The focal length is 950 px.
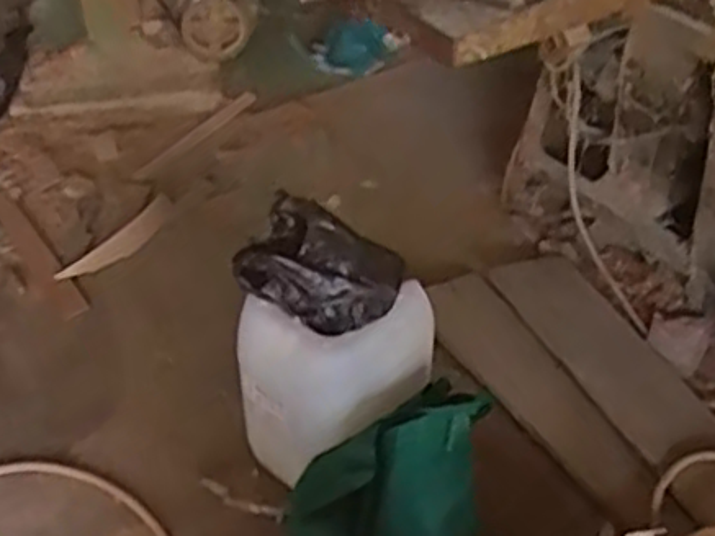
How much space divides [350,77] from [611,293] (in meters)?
1.140

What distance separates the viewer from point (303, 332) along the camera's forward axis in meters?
1.420

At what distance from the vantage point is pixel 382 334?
1441 mm

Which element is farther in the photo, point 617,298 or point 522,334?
point 617,298

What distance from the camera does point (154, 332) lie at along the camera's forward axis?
6.664 ft

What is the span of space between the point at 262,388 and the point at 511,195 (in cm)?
97.0

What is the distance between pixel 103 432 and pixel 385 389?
560 millimetres

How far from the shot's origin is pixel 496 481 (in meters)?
1.741

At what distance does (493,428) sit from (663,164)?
66.3cm

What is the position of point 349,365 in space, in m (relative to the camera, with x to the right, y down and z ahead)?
(-0.013, 0.149, 1.446)

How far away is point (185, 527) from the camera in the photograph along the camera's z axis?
1634 mm

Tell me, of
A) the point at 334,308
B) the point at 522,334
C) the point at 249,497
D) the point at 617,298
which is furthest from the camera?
the point at 617,298

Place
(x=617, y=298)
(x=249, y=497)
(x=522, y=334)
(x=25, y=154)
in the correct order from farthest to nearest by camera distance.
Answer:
(x=25, y=154) → (x=617, y=298) → (x=522, y=334) → (x=249, y=497)

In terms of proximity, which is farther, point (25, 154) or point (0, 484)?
point (25, 154)

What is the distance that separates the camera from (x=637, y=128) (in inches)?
77.00

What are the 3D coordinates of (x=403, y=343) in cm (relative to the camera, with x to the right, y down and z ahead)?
(7.1, 11.8, 147.6)

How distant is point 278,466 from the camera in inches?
61.29

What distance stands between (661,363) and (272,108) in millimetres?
1395

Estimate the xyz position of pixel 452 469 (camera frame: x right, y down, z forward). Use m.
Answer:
(0.148, 0.316, 1.486)

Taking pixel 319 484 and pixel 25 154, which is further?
pixel 25 154

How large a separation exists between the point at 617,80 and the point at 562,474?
81.3cm

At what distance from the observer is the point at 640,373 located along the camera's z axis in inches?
67.26

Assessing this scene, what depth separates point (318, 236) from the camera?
142.7 cm
